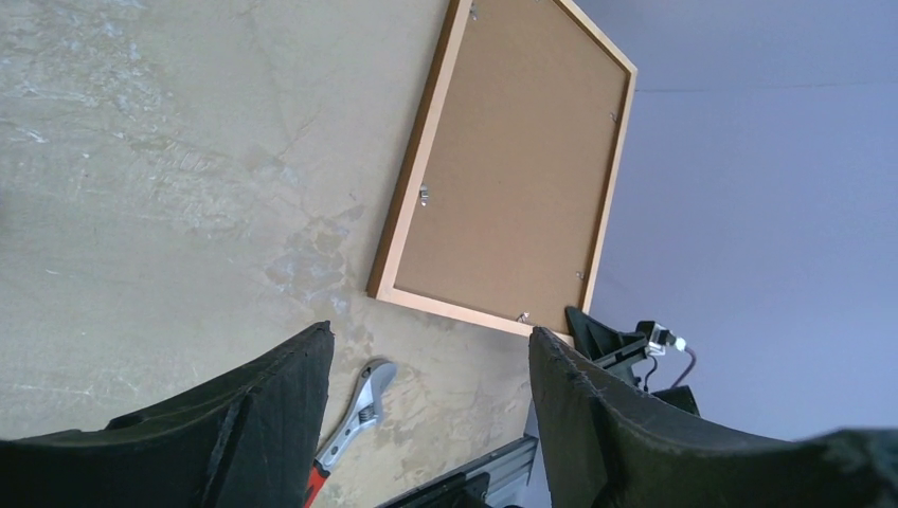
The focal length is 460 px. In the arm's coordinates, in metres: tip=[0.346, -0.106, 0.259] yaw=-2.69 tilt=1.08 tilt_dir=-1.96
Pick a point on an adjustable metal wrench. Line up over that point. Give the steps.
Adjustable metal wrench: pixel (363, 417)
Spot straight below the gripper: (131, 247)
Offset right in the picture ~ 0.186 m
Offset up in the picture ~ -0.208 m
Picture right, in the arm's axes = (cos(yaw), sin(yaw)) = (cos(-2.69), sin(-2.69)) = (-0.900, -0.436)
Picture up, in the arm's axes = (-sin(yaw), cos(yaw)) = (0.436, -0.900)
Move = offset right * picture right + offset up * picture up = 0.186 * (-0.900, -0.436) + (-0.208) * (0.436, -0.900) = (-0.258, 0.106) m
New position = tip + move = (0.346, -0.106) + (-0.258, 0.106) = (0.088, 0.000) m
Distance to move = sqrt((-0.258)**2 + 0.106**2) = 0.279 m
Lined up to begin with (within 0.02 m)? 0.279 >= 0.02, so no
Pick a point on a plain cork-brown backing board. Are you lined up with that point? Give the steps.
Plain cork-brown backing board: pixel (487, 258)
Spot straight below the gripper: (131, 247)
Offset right in the picture ~ 0.378 m
Offset up in the picture ~ -0.068 m
Picture right, in the arm's axes = (cos(yaw), sin(yaw)) = (cos(-2.69), sin(-2.69)) = (-0.900, -0.436)
Picture up, in the arm's axes = (-sin(yaw), cos(yaw)) = (0.436, -0.900)
Move = offset right * picture right + offset up * picture up = 0.378 * (-0.900, -0.436) + (-0.068) * (0.436, -0.900) = (-0.370, -0.104) m
New position = tip + move = (0.346, -0.106) + (-0.370, -0.104) = (-0.024, -0.210) m
Distance to move = sqrt((-0.370)**2 + (-0.104)**2) = 0.384 m
Lined up (within 0.02 m)? 0.384 >= 0.02, so no
